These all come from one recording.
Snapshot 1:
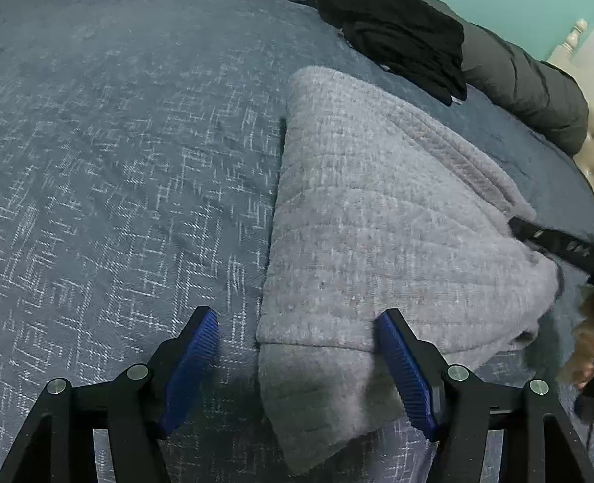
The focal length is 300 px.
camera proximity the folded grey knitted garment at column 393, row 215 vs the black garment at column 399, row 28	folded grey knitted garment
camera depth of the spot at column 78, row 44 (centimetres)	21
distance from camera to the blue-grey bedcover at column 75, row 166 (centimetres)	15
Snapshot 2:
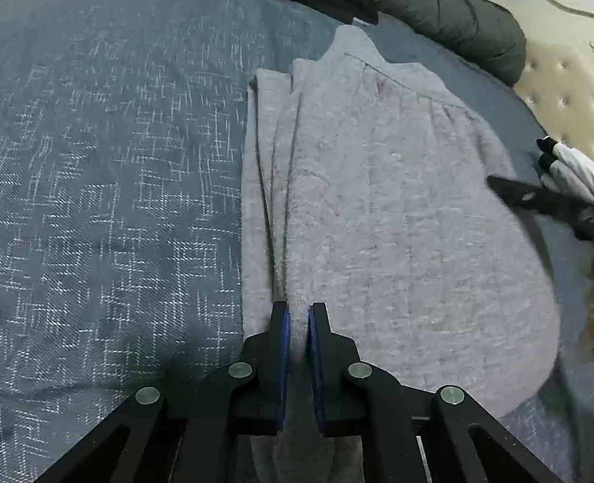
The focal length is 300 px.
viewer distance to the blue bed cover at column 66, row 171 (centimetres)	12
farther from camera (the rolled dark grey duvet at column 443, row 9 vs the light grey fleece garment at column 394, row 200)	rolled dark grey duvet
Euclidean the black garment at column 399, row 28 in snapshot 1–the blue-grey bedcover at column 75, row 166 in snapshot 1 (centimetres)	57
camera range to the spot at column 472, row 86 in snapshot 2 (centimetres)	58
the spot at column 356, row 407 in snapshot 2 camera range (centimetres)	7
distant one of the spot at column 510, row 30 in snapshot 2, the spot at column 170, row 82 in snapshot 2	spot at column 510, row 30 in snapshot 2
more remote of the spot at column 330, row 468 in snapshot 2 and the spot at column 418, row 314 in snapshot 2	spot at column 418, row 314 in snapshot 2
